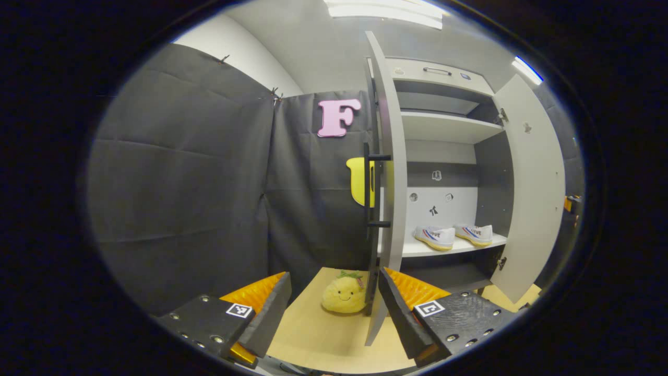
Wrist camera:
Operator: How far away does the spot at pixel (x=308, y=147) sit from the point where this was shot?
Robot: Around 0.824 m
